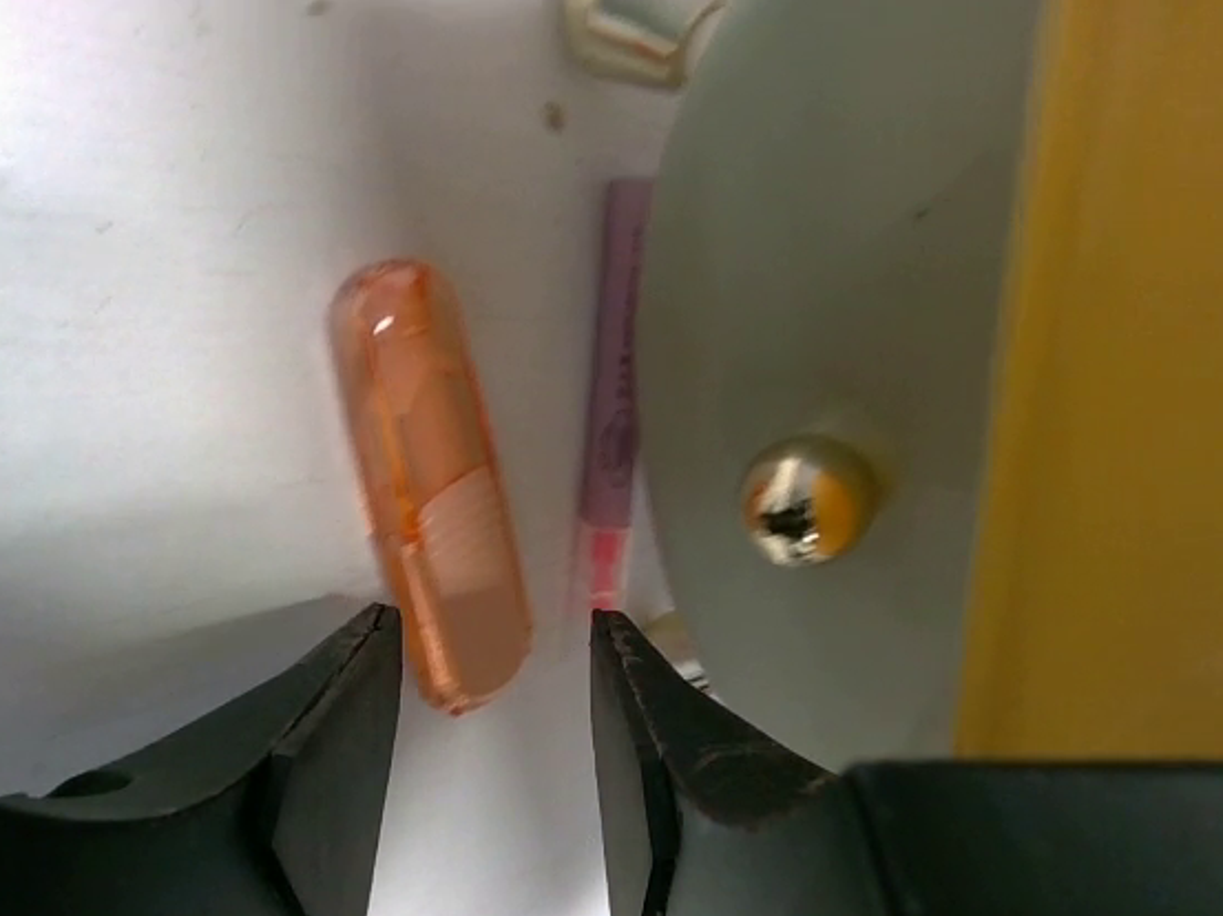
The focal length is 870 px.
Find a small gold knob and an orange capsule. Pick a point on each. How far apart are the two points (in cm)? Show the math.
Small gold knob: pixel (810, 487), depth ~ 14.5 cm
Orange capsule: pixel (416, 414), depth ~ 14.2 cm
Offset in the image plane ~ 6.7 cm
Depth offset = 14.5 - 14.2 = 0.3 cm
Distance = sqrt(offset in the image plane**2 + depth offset**2) = sqrt(6.7**2 + 0.3**2) = 6.7 cm
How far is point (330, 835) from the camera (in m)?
0.101
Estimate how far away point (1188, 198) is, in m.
0.065
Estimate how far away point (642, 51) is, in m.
0.153
